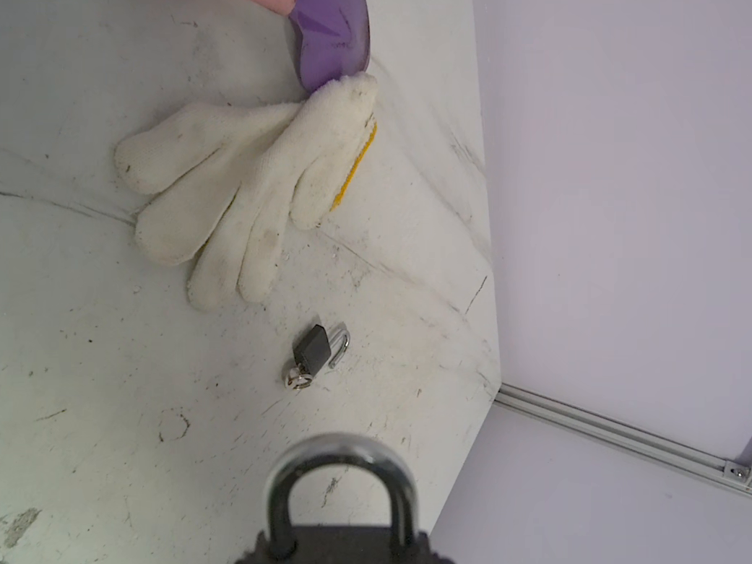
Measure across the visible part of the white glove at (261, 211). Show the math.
Physical span ~ 10.1 cm
Opposite edges: (243, 108), (274, 282)
Apparent span = sqrt((274 - 243)**2 + (282 - 108)**2) = 177 px
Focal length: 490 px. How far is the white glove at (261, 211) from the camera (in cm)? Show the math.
Distance = focal length * physical span / apparent span = 490 * 10.1 / 177 = 28.0 cm
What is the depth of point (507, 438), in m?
0.869
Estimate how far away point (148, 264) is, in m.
0.252
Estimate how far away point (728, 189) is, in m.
0.478
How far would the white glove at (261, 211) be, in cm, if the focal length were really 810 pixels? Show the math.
Distance = focal length * physical span / apparent span = 810 * 10.1 / 177 = 46.2 cm
